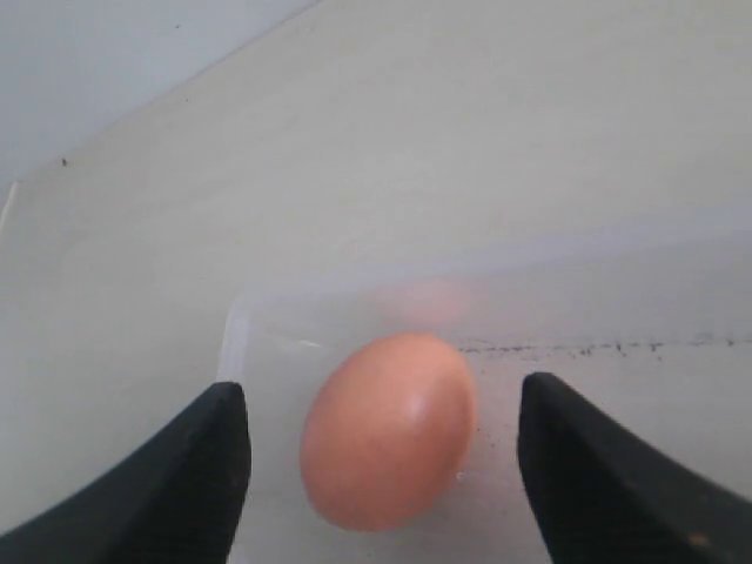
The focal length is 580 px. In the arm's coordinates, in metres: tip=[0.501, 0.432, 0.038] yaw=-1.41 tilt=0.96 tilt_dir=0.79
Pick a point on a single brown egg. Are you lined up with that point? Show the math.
Single brown egg: pixel (388, 429)
Going straight down, the gripper lands at: (466, 433)
Offset right in the picture ≈ -0.015 m
Offset up in the picture ≈ 0.000 m
Picture right, in the arm's axes = (cos(yaw), sin(yaw)) = (cos(-1.41), sin(-1.41)) = (0.160, -0.987)
Picture up, in the arm's axes = (-sin(yaw), cos(yaw)) = (0.987, 0.160)
Move = offset right × picture right + offset up × picture up = -0.015 × (0.160, -0.987) + 0.000 × (0.987, 0.160) = (-0.002, 0.015) m
Goal = tip + move = (0.501, 0.432) + (-0.002, 0.015) = (0.499, 0.447) m
Distance to move = √((-0.002)² + 0.015²) = 0.015 m
Lined up (within 0.02 m)? 0.015 < 0.02, so yes
